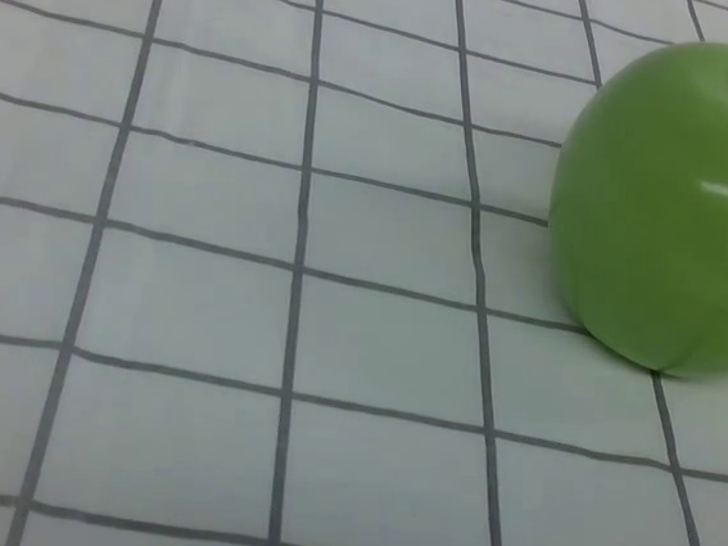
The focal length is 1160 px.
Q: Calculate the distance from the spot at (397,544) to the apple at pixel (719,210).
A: ~10.1 centimeters
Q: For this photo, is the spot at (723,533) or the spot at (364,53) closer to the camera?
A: The spot at (723,533) is the nearer one.
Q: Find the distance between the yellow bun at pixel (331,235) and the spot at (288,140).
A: I can't tell, because I don't see any yellow bun.
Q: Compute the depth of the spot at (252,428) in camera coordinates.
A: Approximately 24.6 centimeters.
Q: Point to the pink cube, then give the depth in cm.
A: I don't see a pink cube.
